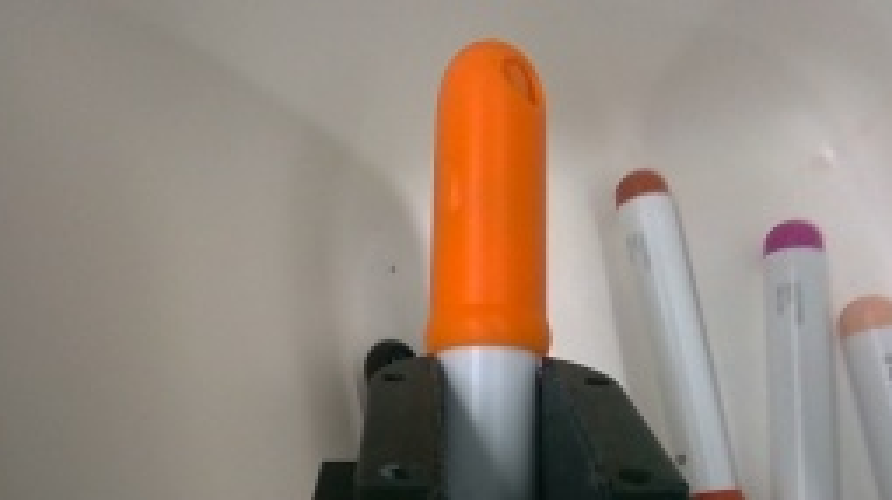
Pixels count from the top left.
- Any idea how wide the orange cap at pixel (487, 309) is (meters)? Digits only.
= 0.016
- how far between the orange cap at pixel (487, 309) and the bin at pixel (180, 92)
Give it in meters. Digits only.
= 0.081
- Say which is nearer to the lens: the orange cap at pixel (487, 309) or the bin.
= orange cap
